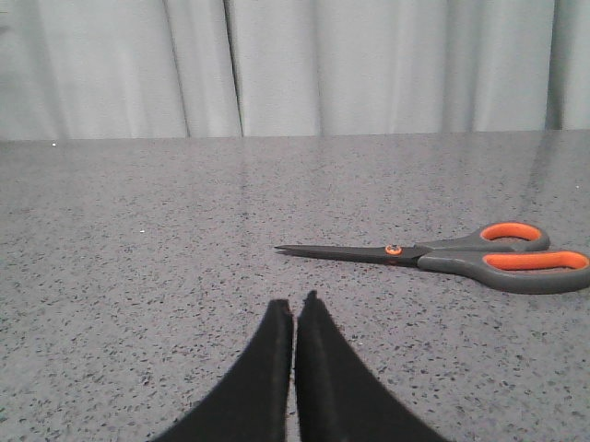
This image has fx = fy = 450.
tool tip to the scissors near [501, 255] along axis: 162 millimetres.
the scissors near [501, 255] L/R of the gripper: Right.
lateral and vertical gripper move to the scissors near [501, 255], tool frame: 133 millimetres right, then 62 millimetres down.
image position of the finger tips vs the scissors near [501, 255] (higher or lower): Lower.
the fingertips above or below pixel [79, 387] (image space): Above.
